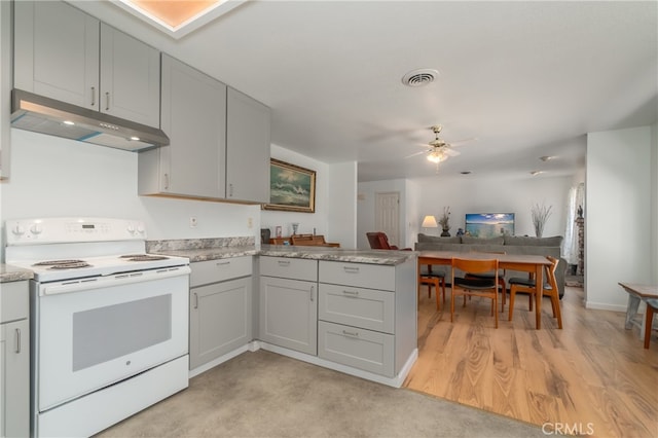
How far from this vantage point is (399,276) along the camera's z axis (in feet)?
7.01

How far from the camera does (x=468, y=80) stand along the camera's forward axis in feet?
8.08

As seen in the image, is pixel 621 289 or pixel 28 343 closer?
pixel 28 343

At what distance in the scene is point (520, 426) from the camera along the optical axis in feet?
5.55

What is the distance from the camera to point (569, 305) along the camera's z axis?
4199 millimetres

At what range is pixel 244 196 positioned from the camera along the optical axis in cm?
277

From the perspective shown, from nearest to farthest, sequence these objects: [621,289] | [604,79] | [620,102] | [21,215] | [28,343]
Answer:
[28,343], [21,215], [604,79], [620,102], [621,289]

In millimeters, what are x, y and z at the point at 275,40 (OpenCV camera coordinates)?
(-349, -1153, 1948)

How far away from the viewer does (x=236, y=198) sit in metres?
2.70

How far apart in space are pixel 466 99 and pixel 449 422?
2615 millimetres

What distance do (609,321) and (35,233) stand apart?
537 centimetres

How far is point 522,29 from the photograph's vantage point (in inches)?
71.4

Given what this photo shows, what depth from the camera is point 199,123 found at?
2.37 metres

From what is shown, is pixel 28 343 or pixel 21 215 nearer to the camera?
pixel 28 343

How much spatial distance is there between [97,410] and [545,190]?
9.25 m

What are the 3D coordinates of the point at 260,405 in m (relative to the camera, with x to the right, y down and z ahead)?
(-0.43, 1.16, 1.88)

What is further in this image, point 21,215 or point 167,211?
point 167,211

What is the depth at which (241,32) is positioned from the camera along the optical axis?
1.87 meters

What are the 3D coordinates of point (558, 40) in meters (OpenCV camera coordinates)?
(1.47, -1.14, 1.93)

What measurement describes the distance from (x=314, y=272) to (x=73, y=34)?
82.7 inches

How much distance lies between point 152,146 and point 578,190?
859 centimetres

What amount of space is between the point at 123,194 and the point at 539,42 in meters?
3.05

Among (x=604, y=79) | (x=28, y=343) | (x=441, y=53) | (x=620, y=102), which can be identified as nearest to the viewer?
(x=28, y=343)
